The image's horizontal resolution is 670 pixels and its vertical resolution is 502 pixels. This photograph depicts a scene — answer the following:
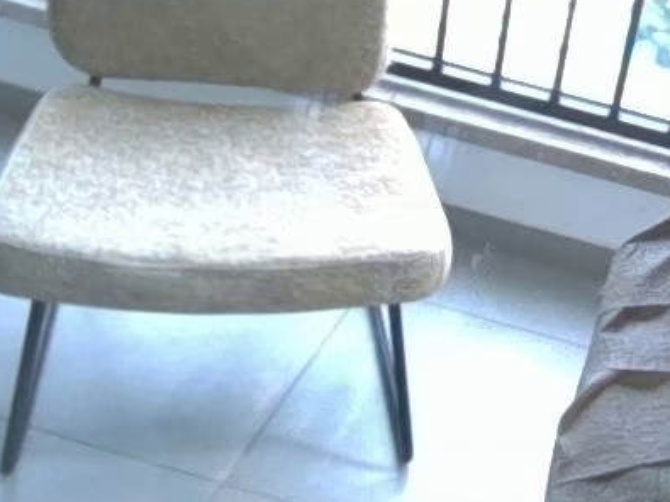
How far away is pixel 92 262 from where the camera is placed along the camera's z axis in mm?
1550

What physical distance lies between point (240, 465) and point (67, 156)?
528 millimetres

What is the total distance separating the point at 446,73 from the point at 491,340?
58.4 centimetres

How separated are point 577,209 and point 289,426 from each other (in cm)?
75.0

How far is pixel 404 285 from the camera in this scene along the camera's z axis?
158.7cm

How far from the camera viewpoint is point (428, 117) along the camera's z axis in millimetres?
2206

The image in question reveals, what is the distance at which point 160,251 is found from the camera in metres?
1.564

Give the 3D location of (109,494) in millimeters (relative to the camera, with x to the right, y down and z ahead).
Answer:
(-317, 364, 1738)

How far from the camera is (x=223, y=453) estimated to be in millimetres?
1813

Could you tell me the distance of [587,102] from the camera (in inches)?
87.22

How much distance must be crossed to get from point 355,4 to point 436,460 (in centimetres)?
78.5

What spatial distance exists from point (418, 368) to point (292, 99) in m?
0.522

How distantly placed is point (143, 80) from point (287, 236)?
0.549m

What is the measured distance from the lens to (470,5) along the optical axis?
2215 mm

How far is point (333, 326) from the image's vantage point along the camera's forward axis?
2059mm

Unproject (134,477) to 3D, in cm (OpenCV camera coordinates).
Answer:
(-28.7, 34.7, 177.2)

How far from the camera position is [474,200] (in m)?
2.268

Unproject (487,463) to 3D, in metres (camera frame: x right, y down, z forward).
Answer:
(0.252, 0.353, 1.791)
